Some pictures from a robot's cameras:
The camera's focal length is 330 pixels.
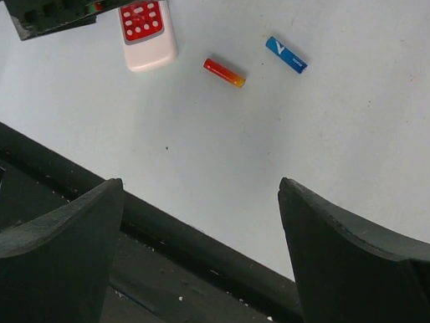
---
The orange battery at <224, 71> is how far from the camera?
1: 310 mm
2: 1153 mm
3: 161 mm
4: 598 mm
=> 1
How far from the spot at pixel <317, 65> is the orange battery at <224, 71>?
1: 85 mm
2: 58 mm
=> 1
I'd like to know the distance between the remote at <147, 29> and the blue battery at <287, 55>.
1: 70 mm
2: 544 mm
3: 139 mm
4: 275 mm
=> 3
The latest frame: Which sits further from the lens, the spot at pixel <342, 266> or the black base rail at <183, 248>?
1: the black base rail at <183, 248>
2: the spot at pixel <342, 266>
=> 1
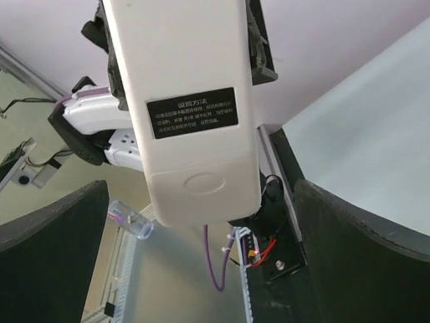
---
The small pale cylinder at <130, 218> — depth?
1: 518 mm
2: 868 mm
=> 2
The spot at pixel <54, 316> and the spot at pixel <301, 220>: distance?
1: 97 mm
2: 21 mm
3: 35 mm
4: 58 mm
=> 1
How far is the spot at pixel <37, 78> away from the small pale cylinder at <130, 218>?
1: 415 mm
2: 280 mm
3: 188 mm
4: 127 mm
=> 1
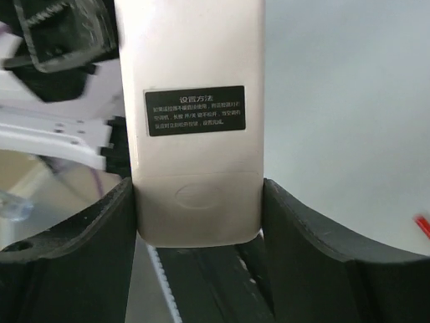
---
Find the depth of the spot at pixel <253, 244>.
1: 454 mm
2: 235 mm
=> 1
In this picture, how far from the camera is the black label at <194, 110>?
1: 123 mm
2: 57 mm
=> 1
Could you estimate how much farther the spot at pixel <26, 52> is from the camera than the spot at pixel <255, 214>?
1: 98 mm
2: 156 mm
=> 2
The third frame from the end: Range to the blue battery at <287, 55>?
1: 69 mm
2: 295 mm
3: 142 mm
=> 2
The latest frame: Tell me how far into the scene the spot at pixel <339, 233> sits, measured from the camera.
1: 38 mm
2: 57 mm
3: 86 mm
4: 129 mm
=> 3
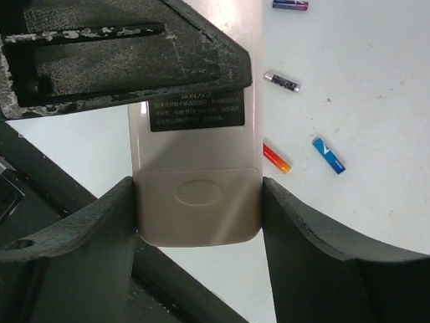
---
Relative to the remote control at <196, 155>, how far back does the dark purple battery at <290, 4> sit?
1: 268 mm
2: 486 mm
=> 1
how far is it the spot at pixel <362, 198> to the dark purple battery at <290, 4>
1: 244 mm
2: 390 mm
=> 1
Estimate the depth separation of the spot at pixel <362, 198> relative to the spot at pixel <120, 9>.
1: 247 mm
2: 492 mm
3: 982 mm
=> 1
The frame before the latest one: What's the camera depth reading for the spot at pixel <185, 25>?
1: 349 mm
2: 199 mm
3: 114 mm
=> 3
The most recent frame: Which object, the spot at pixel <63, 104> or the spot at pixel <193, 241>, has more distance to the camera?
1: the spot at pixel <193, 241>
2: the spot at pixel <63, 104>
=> 1
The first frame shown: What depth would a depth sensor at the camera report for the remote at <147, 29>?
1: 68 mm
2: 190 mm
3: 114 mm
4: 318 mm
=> 4
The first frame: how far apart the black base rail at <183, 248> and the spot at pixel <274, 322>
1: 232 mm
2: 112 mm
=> 2
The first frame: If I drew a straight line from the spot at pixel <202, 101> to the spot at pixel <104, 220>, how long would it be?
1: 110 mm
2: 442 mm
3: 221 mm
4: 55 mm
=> 3
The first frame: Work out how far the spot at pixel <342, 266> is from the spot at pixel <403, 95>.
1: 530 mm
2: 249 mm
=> 2
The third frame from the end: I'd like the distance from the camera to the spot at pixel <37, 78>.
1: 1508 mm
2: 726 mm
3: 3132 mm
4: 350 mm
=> 2
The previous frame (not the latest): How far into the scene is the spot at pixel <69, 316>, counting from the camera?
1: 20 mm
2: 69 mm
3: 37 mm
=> 2
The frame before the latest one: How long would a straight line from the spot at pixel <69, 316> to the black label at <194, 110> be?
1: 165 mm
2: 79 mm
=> 2
